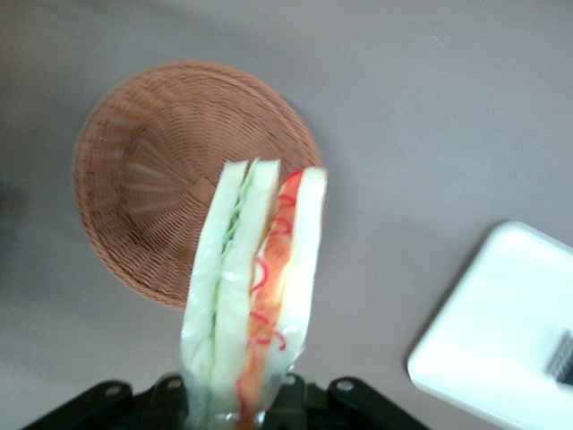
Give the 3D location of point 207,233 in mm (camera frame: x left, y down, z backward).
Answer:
(30, 5, -129)

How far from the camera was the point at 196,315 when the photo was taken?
0.118 meters

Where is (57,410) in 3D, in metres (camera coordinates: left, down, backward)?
(0.065, 0.054, -0.097)

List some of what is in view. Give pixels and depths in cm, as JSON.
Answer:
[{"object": "empty basket", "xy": [152, 179], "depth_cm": 43.9}, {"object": "tray", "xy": [500, 349], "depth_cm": 49.1}, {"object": "sandwich", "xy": [255, 287], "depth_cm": 11.8}]

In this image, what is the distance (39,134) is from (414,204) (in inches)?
19.26

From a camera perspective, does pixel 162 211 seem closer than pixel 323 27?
No

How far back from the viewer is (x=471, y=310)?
0.478 meters

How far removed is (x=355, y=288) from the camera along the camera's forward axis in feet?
1.569

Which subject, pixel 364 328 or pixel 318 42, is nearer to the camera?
pixel 318 42

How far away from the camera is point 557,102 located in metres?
0.415

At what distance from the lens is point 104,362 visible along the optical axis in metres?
0.516

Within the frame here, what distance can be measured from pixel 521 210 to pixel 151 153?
477 mm

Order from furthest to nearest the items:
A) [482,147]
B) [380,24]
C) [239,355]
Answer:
[482,147] > [380,24] > [239,355]

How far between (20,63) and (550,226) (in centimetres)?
69.8

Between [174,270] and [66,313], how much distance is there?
189 mm

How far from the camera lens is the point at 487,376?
19.72 inches

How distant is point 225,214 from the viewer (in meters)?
0.132

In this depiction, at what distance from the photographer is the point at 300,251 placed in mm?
124
